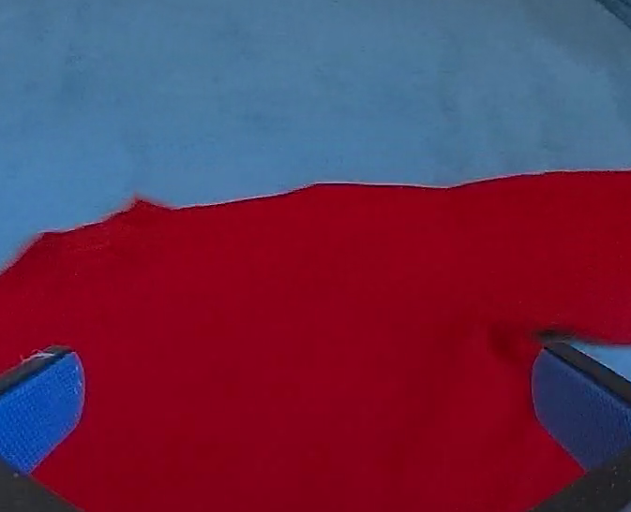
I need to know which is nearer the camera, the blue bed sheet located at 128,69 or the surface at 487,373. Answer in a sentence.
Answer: The surface at 487,373 is in front.
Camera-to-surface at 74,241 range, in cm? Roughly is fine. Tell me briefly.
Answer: Depth: 49 cm.
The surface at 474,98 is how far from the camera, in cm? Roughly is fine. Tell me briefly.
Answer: About 54 cm.
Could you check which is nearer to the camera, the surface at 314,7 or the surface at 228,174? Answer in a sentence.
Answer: The surface at 228,174 is closest.
